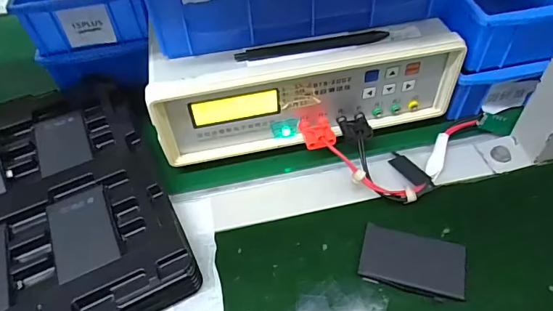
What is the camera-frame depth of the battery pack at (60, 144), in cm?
41.3
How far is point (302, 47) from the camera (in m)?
0.373
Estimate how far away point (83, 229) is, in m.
0.334
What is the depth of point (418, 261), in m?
0.338
